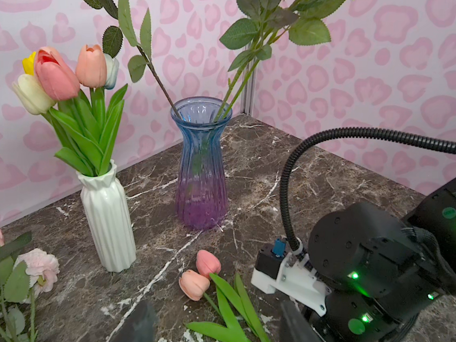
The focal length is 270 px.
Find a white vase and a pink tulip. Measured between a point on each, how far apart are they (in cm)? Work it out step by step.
White vase: pixel (104, 200), depth ≈ 37.6 cm
Pink tulip: pixel (55, 75), depth ≈ 25.6 cm
Gap in the image plane ≈ 12.6 cm
Depth gap = 37.6 - 25.6 = 12.0 cm
Total distance = sqrt(gap in the image plane^2 + depth gap^2) = sqrt(12.6^2 + 12.0^2) = 17.4 cm
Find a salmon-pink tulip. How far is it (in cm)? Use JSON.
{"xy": [90, 68], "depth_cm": 30.4}
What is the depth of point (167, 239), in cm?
51.6
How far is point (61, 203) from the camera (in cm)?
58.5
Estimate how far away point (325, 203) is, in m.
0.600
